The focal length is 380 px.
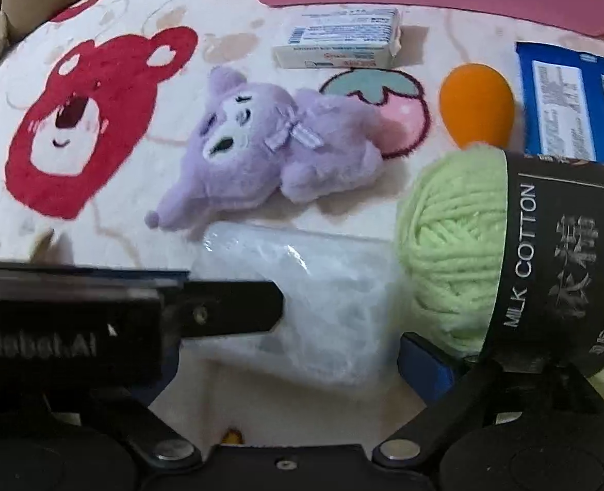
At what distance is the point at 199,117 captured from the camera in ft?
0.79

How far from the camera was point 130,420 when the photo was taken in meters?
0.06

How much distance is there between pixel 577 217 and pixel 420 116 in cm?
13.4

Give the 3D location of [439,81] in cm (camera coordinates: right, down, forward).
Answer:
(8.0, -9.4, 19.8)

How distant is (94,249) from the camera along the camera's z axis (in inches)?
8.56

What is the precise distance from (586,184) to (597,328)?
3.5cm

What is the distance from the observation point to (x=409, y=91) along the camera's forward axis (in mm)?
201

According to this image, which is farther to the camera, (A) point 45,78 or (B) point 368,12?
(A) point 45,78

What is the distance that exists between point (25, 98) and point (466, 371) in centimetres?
52.6

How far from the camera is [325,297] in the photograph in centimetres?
13.8

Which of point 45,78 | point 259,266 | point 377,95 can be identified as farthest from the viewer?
point 45,78

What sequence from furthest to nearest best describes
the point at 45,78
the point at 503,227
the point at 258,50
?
1. the point at 45,78
2. the point at 258,50
3. the point at 503,227

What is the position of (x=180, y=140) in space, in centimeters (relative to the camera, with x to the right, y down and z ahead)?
(-7.9, -6.9, 23.6)

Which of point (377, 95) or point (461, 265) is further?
point (377, 95)

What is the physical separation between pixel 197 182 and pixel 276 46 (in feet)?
0.37

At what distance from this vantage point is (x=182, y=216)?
183mm

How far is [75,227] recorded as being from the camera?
9.14 inches

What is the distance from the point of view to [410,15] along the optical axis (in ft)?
0.74

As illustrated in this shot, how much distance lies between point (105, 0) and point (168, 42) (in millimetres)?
242

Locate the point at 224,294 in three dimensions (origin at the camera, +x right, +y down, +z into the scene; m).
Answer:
(-0.022, 0.014, 0.108)

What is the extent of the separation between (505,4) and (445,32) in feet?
0.17

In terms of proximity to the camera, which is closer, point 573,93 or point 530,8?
point 573,93

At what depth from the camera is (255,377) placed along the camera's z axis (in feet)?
0.52
